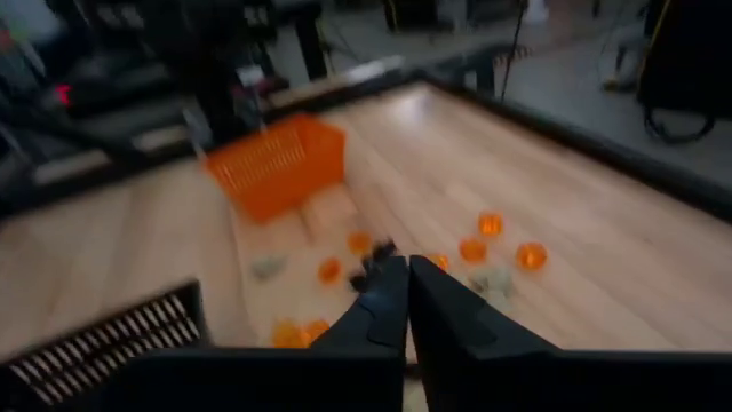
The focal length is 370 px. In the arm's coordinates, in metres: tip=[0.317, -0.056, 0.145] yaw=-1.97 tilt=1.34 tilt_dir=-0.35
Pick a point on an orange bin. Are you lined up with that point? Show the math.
Orange bin: pixel (301, 159)
Spot straight below the gripper: below the picture
Gap right in the picture ≈ -0.108 m
Gap up in the picture ≈ 0.297 m
Picture right, in the arm's axes = (cos(yaw), sin(yaw)) = (cos(-1.97), sin(-1.97)) = (-0.389, -0.921)
Picture up, in the arm's axes = (-sin(yaw), cos(yaw)) = (0.921, -0.389)
Move = gap right × picture right + gap up × picture up = -0.108 × (-0.389, -0.921) + 0.297 × (0.921, -0.389) = (0.316, -0.016) m
Goal = tip + move = (0.317, -0.056) + (0.316, -0.016) = (0.633, -0.072) m
Distance to move = √(0.316² + (-0.016)²) = 0.316 m
Lined up (within 0.02 m)? 0.316 ≥ 0.02, so no
